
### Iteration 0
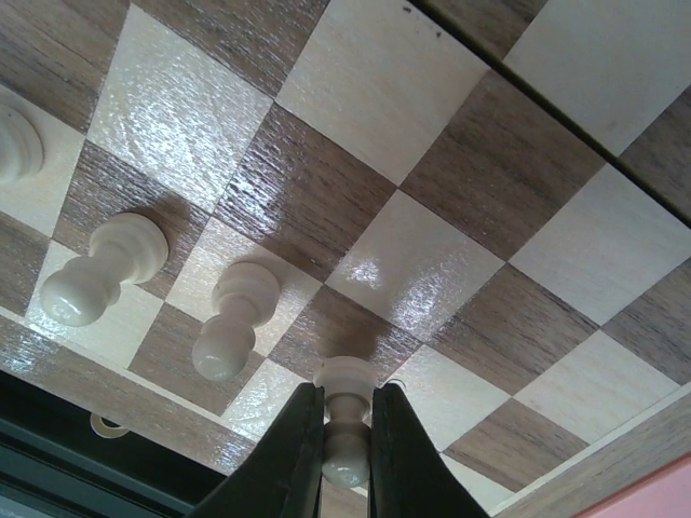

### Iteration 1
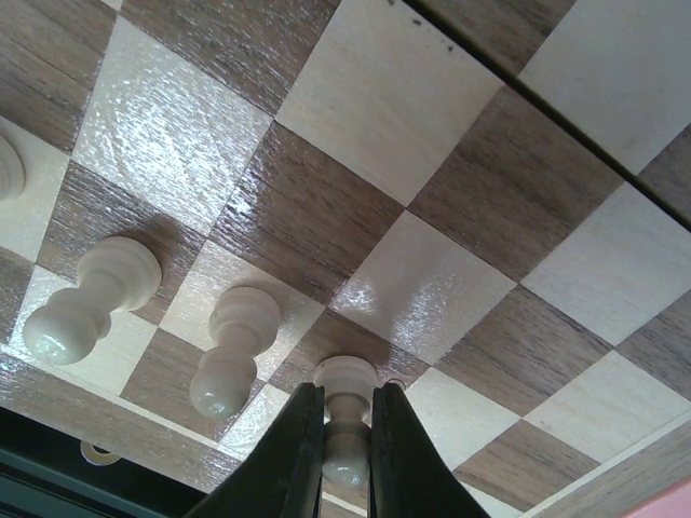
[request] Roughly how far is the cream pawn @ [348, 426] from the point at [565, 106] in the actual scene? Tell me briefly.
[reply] Straight line: 7.4 cm.
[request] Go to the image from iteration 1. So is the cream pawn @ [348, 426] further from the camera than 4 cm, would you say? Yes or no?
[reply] yes
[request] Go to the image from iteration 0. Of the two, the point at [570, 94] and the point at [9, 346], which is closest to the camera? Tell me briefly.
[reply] Closer: the point at [570, 94]
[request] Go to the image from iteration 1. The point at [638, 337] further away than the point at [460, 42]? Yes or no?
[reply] yes
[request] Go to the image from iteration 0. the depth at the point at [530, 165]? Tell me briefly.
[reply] Maybe 8.5 cm.
